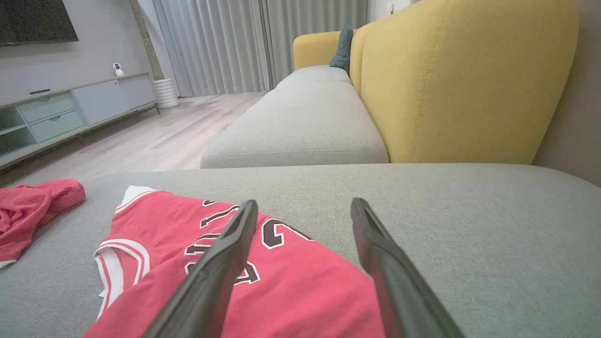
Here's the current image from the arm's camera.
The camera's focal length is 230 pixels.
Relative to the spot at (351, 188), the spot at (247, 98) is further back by 286.5 cm.
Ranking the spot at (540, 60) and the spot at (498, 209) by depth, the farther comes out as the spot at (540, 60).
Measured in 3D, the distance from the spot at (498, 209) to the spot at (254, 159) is 54.1 cm.
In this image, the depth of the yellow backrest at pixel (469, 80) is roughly 44.4 cm.
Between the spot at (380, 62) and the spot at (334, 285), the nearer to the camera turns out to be the spot at (334, 285).
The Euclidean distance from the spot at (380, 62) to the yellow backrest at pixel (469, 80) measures 46.9 cm.
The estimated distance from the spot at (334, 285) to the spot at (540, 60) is 57.6 cm.
